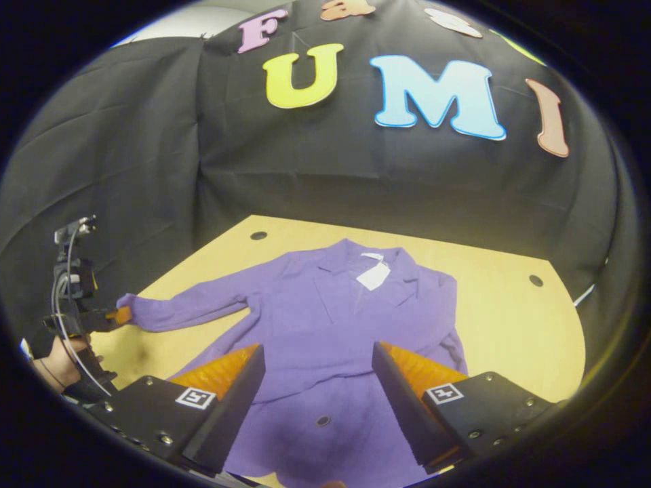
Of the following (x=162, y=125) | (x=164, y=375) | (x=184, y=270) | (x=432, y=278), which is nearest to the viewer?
(x=164, y=375)

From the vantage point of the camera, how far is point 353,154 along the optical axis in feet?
1.81

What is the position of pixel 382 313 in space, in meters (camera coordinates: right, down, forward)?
(0.095, 0.129, 0.333)

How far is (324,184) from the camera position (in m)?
0.63

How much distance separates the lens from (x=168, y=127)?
0.60m

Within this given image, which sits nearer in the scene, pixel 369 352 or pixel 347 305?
pixel 369 352

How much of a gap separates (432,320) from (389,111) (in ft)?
1.81

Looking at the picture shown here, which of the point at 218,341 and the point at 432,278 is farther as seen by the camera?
the point at 432,278

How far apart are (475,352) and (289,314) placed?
31.9 centimetres

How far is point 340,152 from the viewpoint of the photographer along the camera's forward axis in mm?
563

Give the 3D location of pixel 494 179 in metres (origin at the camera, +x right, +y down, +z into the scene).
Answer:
(0.447, -0.197, 0.420)

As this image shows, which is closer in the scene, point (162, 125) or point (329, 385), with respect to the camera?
point (329, 385)

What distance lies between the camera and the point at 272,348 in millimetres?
269

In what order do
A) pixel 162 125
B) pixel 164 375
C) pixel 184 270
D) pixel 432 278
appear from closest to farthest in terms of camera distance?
pixel 164 375, pixel 432 278, pixel 184 270, pixel 162 125

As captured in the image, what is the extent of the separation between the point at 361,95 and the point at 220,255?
62.2 cm

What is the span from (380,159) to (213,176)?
67.1 centimetres

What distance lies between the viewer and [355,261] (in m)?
0.48

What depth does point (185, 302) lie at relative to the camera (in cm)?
34.7

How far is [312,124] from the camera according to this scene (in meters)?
0.55

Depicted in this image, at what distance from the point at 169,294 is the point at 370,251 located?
1.567 ft

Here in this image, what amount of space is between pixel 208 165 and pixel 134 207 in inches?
15.11

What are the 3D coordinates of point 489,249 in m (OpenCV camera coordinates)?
(0.494, 0.015, 0.517)

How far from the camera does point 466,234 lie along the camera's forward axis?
0.53m
